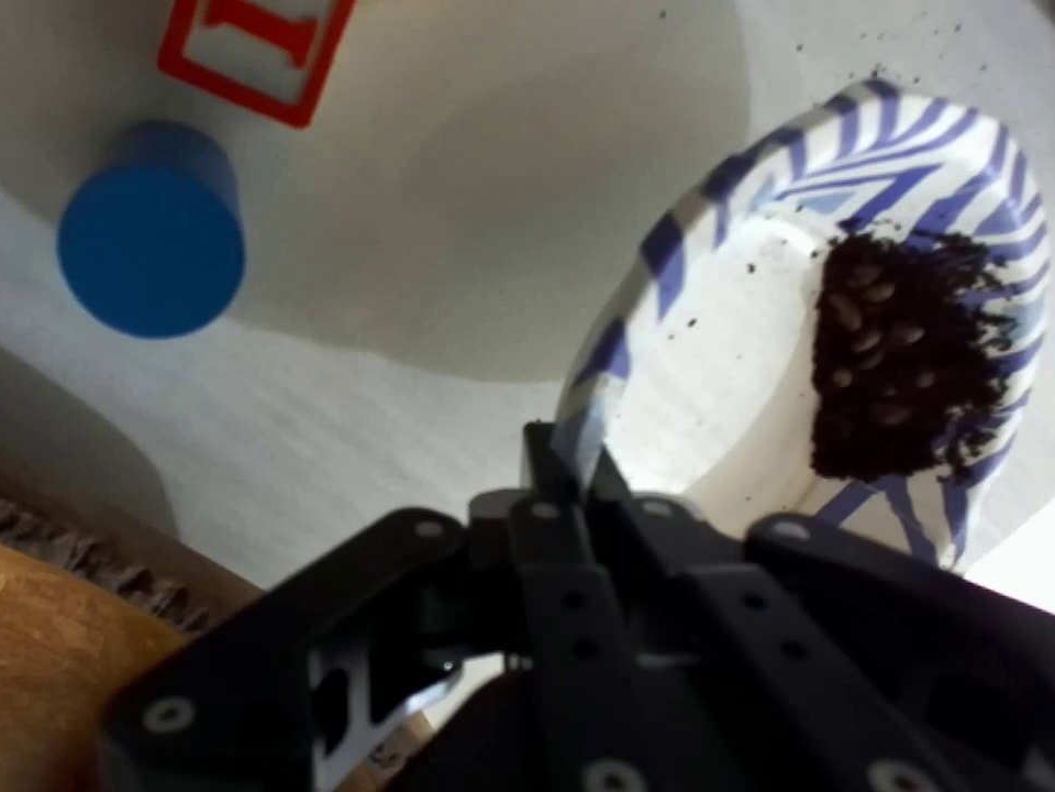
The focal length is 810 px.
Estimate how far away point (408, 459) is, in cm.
23.2
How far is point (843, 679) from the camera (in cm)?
8.3
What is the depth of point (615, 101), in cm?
20.3
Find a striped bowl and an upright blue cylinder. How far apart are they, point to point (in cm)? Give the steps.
Striped bowl: pixel (720, 341), depth ≈ 23.3 cm
Upright blue cylinder: pixel (153, 252), depth ≈ 13.5 cm
Gap in the image plane ≈ 13.3 cm
Depth gap = 23.3 − 13.5 = 9.8 cm
Straight-line distance = √(gap in the image plane² + depth gap²) = √(13.3² + 9.8²) = 16.5 cm
